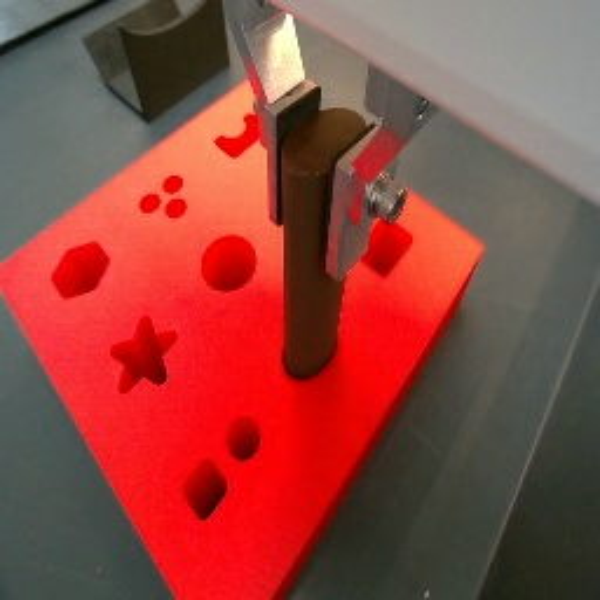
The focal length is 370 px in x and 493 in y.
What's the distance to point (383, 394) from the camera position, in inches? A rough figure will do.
around 7 in
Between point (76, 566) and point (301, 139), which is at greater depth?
point (76, 566)
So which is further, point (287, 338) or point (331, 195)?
point (287, 338)
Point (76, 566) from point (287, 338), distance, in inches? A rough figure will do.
around 6 in
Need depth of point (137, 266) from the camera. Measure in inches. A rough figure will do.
around 9 in
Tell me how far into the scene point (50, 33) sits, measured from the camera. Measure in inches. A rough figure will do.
around 19 in
